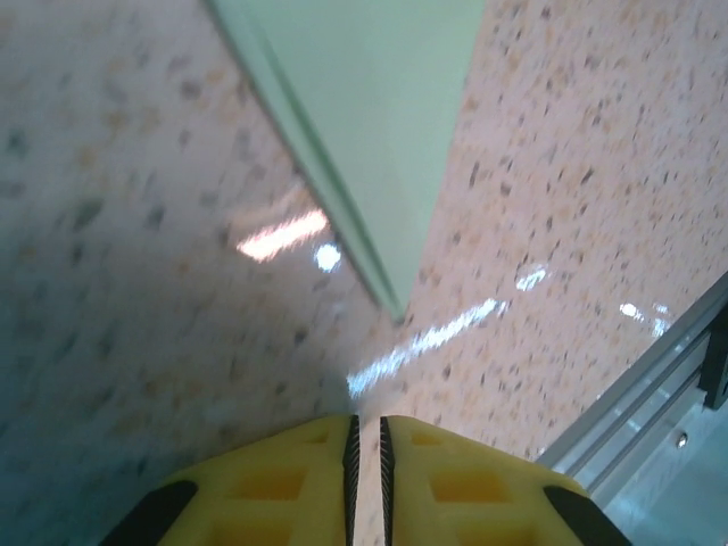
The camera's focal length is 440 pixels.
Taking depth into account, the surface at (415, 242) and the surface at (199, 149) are 4.5 centimetres apart.
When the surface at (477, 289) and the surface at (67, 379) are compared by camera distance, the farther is the surface at (477, 289).
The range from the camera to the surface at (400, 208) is 8.5 centimetres.
